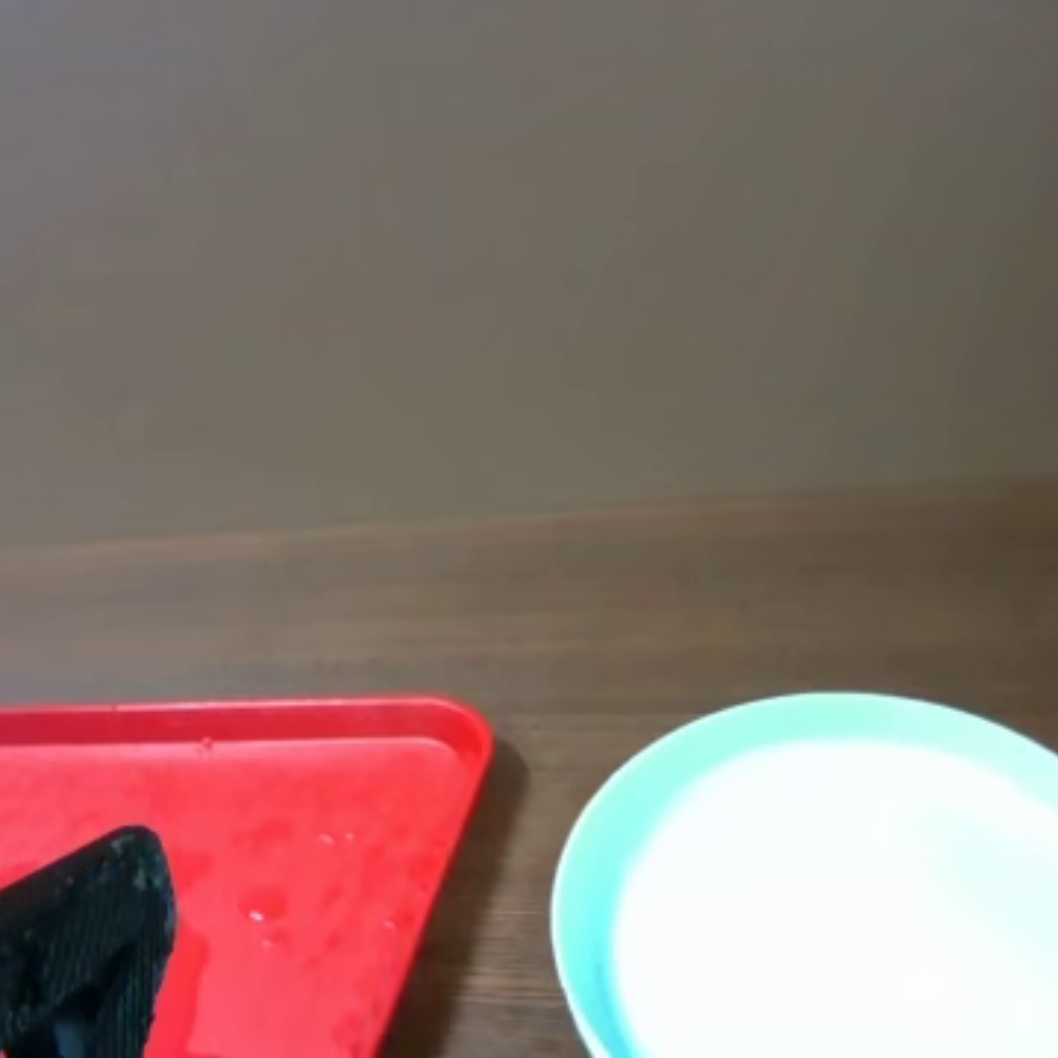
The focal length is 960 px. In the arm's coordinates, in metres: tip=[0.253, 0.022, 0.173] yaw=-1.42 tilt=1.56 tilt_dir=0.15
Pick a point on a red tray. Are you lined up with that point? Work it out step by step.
Red tray: pixel (80, 780)
Going straight down, the gripper lands: below the picture
Error right in the picture ≈ -0.275 m
Error up in the picture ≈ 0.267 m
Picture right, in the arm's axes = (cos(yaw), sin(yaw)) = (cos(-1.42), sin(-1.42)) = (0.150, -0.989)
Picture up, in the arm's axes = (-sin(yaw), cos(yaw)) = (0.989, 0.150)
Move = error right * picture right + error up * picture up = -0.275 * (0.150, -0.989) + 0.267 * (0.989, 0.150) = (0.223, 0.312) m
Target = tip + move = (0.253, 0.022) + (0.223, 0.312) = (0.476, 0.334) m
Distance to move = sqrt(0.223^2 + 0.312^2) = 0.384 m
Lined up (within 0.02 m)? 0.384 >= 0.02, so no
